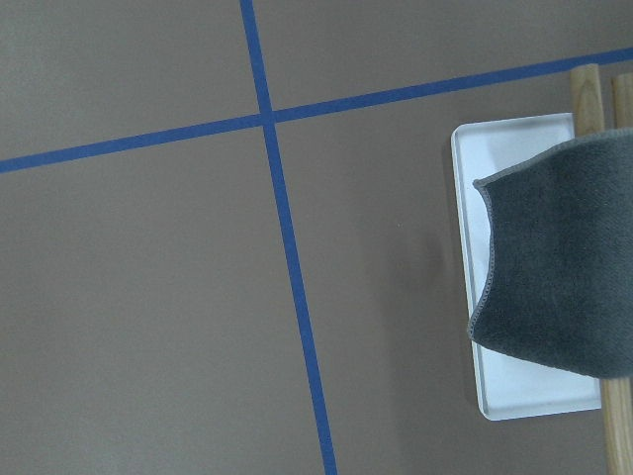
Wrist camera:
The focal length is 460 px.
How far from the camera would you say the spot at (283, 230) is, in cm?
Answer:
~38.4 centimetres
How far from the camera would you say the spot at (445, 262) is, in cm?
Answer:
~38.4 centimetres
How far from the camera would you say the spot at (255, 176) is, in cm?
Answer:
~38.3 centimetres
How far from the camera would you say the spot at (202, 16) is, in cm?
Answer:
~37.9 centimetres
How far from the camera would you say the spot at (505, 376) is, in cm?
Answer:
~38.5 centimetres
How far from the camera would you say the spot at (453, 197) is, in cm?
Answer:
~38.3 centimetres
